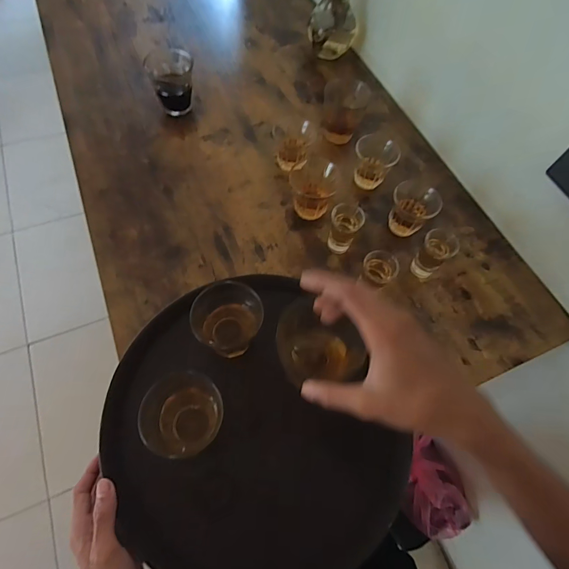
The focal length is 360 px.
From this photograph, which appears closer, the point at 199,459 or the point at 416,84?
the point at 199,459

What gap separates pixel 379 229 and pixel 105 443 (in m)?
0.467

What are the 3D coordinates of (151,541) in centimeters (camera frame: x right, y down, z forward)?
(-13.5, 26.1, 36.5)

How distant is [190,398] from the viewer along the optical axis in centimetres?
41.5

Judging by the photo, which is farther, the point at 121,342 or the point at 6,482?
the point at 6,482

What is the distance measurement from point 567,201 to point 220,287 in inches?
17.92

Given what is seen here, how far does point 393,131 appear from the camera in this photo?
0.657 metres

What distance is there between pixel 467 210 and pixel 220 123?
45.7 cm

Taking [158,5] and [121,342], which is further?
[158,5]

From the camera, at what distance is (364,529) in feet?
1.180

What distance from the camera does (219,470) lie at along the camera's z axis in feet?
1.296

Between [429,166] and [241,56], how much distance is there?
0.446 m

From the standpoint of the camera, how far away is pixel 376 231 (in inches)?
22.32

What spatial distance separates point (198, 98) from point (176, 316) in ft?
1.472

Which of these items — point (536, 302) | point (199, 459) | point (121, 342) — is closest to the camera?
point (199, 459)

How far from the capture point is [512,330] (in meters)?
0.496

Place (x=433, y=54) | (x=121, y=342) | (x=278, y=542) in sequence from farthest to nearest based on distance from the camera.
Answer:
(x=433, y=54) → (x=121, y=342) → (x=278, y=542)

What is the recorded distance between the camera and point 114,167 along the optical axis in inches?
23.38

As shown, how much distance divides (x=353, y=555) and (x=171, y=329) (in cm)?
31.3

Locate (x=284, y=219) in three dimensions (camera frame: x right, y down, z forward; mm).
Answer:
(0, -102, 562)

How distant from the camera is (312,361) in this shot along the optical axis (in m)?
0.385

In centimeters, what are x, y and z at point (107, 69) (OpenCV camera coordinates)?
(-34.5, -41.9, 69.9)

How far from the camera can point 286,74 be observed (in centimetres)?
72.0
